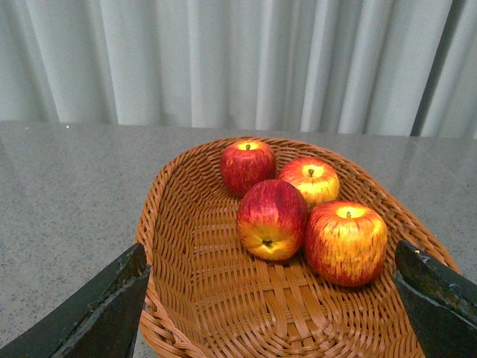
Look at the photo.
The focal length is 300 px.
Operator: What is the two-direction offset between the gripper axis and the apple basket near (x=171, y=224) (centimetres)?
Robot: left by 7.4 cm, down by 11.1 cm
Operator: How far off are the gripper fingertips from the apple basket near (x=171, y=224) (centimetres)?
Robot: roughly 20.5 cm
